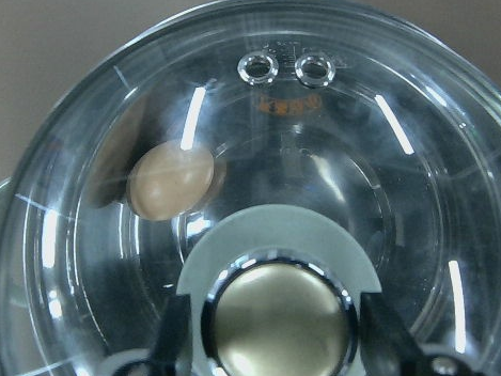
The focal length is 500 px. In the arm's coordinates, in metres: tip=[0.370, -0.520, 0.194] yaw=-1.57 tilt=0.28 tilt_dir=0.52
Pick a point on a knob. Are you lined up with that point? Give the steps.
Knob: at (278, 331)
Where the gripper would land: (273, 319)
Offset right in the picture ~ 0.003 m
Offset up in the picture ~ 0.001 m
Picture right, in the arm's axes = (cos(yaw), sin(yaw)) = (cos(-1.57), sin(-1.57)) = (0.001, -1.000)
Picture up, in the arm's axes = (-sin(yaw), cos(yaw)) = (1.000, 0.001)
Move = offset right * picture right + offset up * picture up = 0.003 * (0.001, -1.000) + 0.001 * (1.000, 0.001) = (0.001, -0.003) m
Goal = tip + move = (0.370, -0.520) + (0.001, -0.003) = (0.371, -0.523) m
Length of the move = sqrt(0.001**2 + (-0.003)**2) = 0.003 m
Lined up (within 0.02 m)? 0.003 < 0.02, so yes
